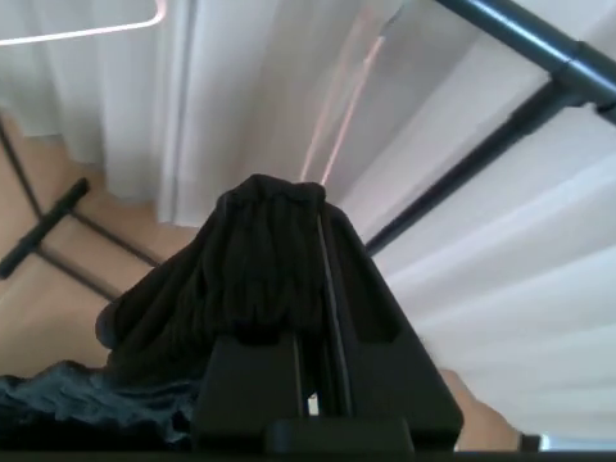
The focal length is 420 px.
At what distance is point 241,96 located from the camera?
0.91m

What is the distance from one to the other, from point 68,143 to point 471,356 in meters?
1.45

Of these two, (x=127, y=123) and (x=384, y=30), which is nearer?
(x=384, y=30)

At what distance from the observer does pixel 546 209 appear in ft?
2.36

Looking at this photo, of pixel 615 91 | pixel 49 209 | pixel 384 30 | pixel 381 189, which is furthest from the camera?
pixel 49 209

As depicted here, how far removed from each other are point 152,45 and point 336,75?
0.44 meters

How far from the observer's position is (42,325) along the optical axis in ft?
3.62

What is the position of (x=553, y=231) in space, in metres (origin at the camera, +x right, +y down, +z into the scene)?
(0.419, 0.001, 0.744)

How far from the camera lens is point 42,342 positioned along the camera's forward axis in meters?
1.08

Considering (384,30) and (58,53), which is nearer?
(384,30)

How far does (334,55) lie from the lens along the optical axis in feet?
2.41

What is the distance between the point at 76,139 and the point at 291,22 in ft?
3.04

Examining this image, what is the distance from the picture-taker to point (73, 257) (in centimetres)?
122.1

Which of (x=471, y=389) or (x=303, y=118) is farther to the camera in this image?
(x=471, y=389)

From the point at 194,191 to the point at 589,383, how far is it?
113.5cm

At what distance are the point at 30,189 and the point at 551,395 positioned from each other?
1532mm

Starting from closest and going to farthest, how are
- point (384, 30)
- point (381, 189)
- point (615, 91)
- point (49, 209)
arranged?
point (615, 91) → point (384, 30) → point (381, 189) → point (49, 209)

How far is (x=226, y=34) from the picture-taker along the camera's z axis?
0.74 metres

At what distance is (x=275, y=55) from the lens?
0.81 metres

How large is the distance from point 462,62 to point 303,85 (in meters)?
0.28

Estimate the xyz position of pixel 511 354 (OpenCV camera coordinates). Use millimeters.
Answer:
(527, 324, 1121)

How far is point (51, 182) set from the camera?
4.264 feet

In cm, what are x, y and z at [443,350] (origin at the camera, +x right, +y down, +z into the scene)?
(40.5, 36.4, 128.7)
